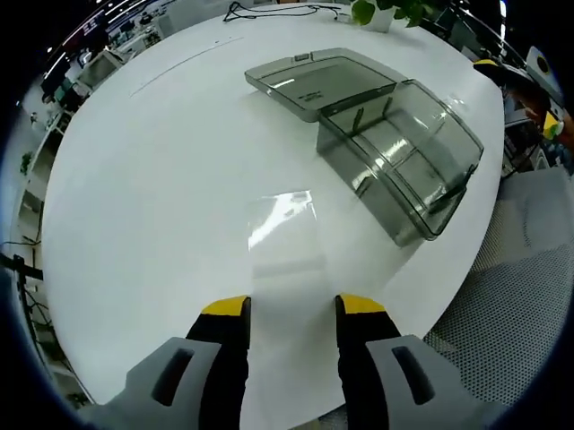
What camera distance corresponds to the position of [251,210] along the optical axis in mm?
142

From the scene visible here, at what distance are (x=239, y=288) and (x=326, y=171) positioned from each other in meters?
0.113

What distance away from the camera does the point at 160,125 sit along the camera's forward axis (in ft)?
0.592

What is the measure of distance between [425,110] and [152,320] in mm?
355

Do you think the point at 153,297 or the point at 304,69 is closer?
the point at 153,297

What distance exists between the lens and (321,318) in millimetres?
116

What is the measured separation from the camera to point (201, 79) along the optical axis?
0.695 ft

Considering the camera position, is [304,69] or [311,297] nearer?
[311,297]

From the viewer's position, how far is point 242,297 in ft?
0.335

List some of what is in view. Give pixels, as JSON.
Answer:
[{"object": "clear divider", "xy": [282, 235]}]

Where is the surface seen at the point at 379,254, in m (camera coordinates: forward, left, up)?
(0.129, -0.067, -0.031)

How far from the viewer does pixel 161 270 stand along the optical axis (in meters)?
0.126

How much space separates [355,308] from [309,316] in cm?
4.5

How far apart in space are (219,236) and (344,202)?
100 millimetres

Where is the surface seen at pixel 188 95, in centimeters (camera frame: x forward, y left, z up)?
(19.8, 14.4, 16.7)

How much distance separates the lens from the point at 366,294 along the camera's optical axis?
12.1 cm

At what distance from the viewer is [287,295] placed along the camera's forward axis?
122 millimetres

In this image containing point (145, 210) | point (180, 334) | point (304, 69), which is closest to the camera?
point (180, 334)
